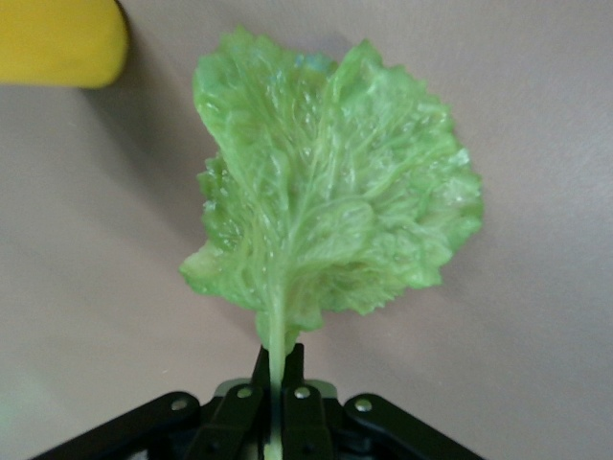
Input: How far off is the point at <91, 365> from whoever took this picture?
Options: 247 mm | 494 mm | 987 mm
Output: 247 mm
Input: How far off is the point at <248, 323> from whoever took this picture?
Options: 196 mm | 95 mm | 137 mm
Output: 196 mm
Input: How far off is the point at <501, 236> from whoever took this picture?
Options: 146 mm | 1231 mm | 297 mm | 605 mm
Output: 146 mm
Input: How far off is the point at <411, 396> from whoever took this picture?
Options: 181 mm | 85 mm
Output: 181 mm
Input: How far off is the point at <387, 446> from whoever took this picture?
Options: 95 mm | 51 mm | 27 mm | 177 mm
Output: 95 mm
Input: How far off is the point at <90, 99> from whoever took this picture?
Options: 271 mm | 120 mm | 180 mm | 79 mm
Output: 180 mm
